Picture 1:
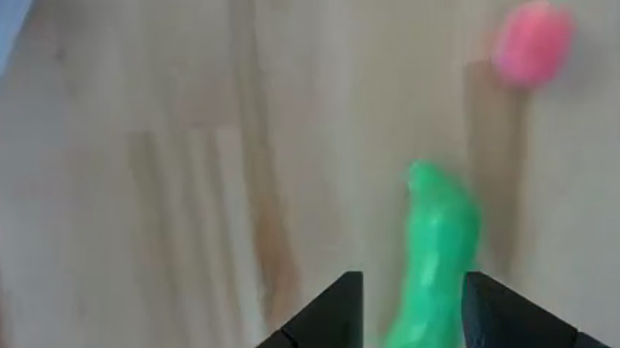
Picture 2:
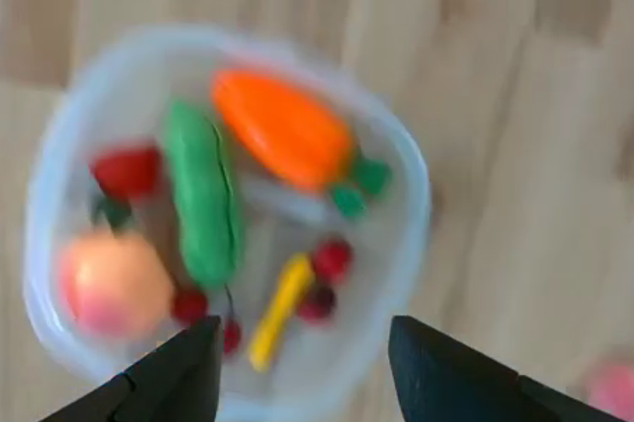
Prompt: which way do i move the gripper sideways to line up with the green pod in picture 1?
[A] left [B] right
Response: B

